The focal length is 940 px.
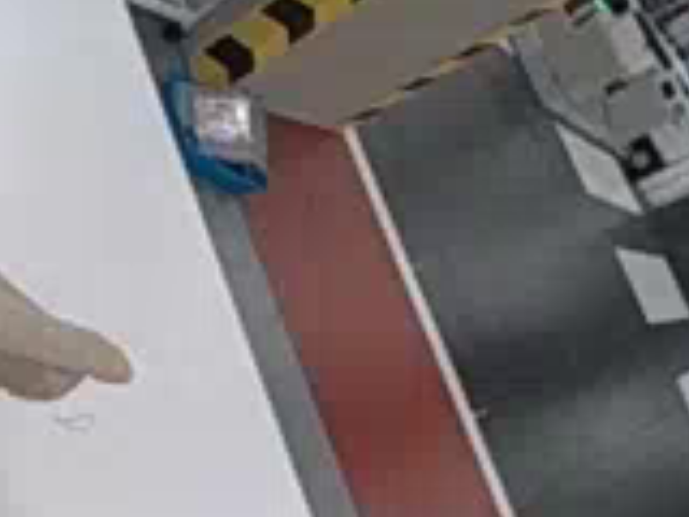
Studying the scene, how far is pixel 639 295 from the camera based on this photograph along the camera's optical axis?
6324 millimetres

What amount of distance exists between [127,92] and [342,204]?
7.914 ft

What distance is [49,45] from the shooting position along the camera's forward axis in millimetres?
460

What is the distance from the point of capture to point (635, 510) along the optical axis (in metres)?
4.12

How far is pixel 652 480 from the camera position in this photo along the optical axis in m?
4.56

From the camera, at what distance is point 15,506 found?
12.62 inches

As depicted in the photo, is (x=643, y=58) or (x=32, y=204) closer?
(x=32, y=204)

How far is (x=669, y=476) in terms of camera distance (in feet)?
16.09

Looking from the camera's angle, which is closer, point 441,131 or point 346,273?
point 346,273

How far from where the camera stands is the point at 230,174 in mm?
2188

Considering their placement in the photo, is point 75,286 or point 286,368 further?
point 286,368

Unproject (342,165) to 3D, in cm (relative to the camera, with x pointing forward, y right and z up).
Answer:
(305.3, -1.9, 29.6)

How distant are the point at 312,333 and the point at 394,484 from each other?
445 millimetres

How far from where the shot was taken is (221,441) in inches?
17.48

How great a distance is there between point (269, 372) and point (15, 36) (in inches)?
68.68

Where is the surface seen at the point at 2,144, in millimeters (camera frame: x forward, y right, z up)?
(397, -151, 50)

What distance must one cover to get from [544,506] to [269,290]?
1.51 meters

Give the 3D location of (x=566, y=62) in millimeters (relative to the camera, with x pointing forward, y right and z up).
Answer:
(6864, 1524, 1373)

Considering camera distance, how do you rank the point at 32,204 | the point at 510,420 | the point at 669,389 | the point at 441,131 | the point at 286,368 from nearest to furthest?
the point at 32,204, the point at 286,368, the point at 510,420, the point at 441,131, the point at 669,389

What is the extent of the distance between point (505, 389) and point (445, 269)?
484 millimetres

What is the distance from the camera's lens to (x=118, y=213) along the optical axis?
0.45 m

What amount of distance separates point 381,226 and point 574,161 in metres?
3.78

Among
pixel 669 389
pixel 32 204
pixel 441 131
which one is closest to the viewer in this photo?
pixel 32 204
